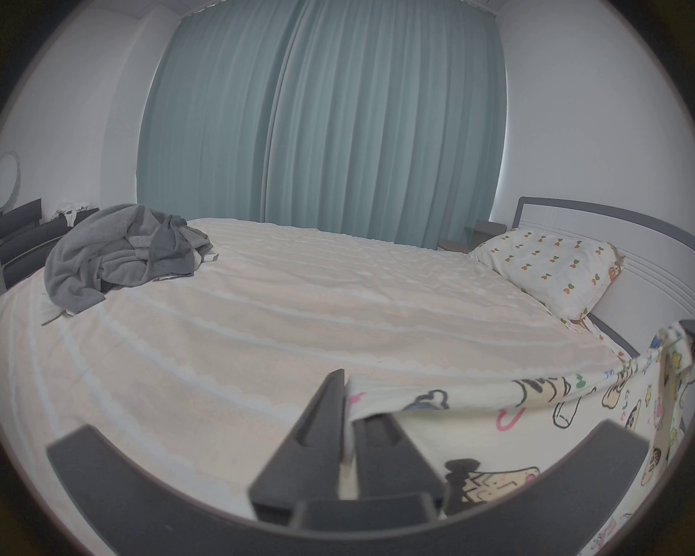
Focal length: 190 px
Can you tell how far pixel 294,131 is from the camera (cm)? 103.5
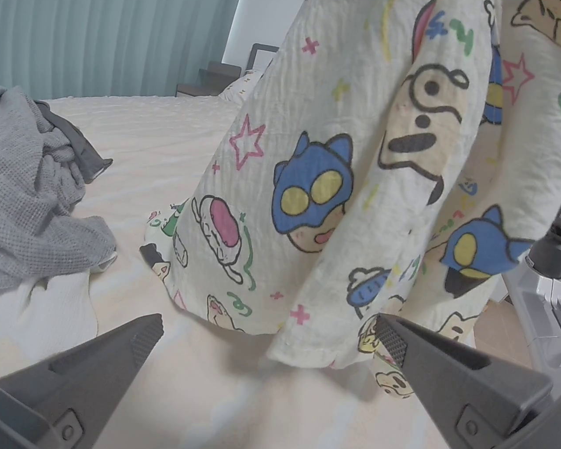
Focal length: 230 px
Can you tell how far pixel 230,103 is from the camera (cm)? 117.9
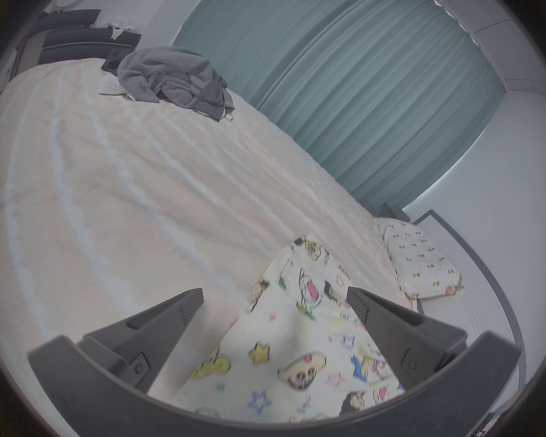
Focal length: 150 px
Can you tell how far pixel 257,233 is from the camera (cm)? 22.2
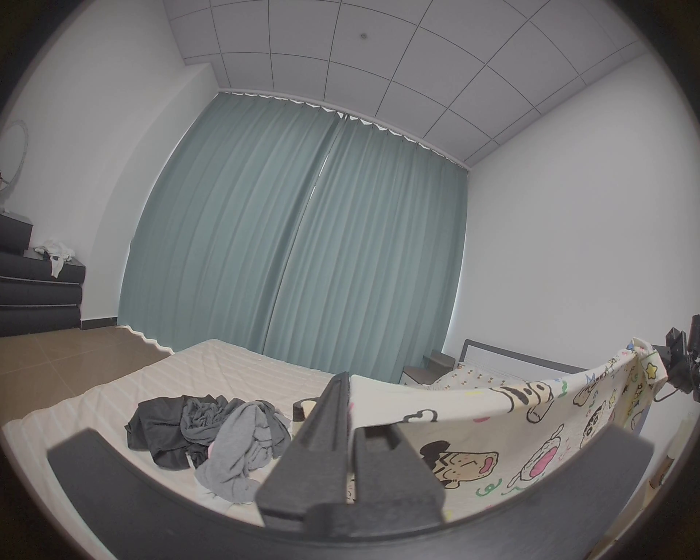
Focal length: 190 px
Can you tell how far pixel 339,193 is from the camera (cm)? 161.8
